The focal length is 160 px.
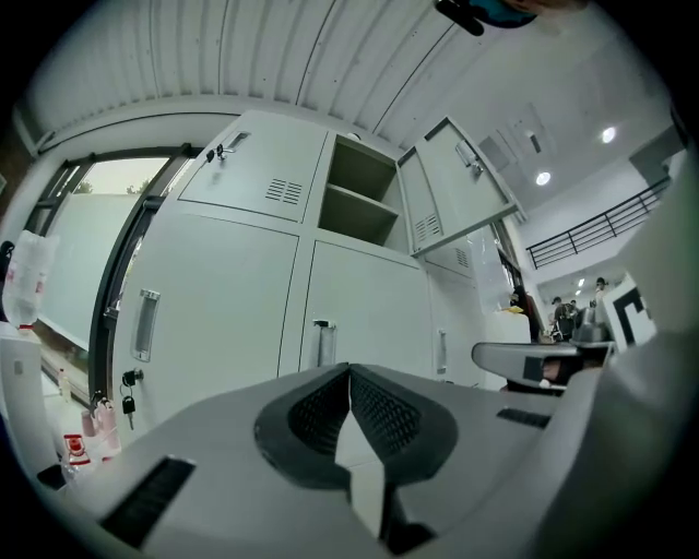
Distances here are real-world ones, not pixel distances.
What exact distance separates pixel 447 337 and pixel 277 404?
440mm

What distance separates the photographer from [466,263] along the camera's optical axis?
0.525 meters

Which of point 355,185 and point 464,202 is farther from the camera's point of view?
point 355,185

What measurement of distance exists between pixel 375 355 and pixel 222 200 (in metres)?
0.414

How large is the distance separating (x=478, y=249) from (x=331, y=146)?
750mm

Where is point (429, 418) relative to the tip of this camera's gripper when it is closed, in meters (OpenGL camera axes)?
(0.023, 0.001, 0.062)

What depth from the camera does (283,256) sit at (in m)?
0.273

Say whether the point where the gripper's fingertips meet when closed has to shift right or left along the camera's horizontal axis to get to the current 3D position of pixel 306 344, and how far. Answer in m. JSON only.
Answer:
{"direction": "left", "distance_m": 0.075}

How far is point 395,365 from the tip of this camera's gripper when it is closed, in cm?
23.5

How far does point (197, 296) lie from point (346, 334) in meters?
0.250

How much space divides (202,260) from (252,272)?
0.088 m

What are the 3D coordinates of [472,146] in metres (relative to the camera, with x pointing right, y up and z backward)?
(0.294, 0.322, -0.272)

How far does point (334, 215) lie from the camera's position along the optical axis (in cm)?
54.3

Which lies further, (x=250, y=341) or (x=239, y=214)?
(x=239, y=214)

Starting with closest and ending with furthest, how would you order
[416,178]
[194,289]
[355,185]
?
[194,289] < [416,178] < [355,185]

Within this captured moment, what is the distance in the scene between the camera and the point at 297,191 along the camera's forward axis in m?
0.323

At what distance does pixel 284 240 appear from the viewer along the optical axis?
281 mm

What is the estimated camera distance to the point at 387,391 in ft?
0.241

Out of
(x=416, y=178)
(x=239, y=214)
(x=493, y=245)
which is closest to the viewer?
(x=239, y=214)

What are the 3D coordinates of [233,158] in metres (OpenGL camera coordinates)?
(-0.268, 0.284, -0.283)

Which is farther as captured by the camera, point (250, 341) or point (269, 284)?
point (269, 284)

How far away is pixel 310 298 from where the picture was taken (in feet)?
0.890

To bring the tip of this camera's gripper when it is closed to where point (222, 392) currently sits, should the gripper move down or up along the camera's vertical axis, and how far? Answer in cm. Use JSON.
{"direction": "down", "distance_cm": 10.7}

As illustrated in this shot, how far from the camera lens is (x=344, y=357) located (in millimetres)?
265

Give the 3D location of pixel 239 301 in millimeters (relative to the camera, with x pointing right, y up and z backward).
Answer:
(-166, -32, -224)

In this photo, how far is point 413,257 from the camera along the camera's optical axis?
0.403 m

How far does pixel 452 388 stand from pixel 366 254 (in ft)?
0.978
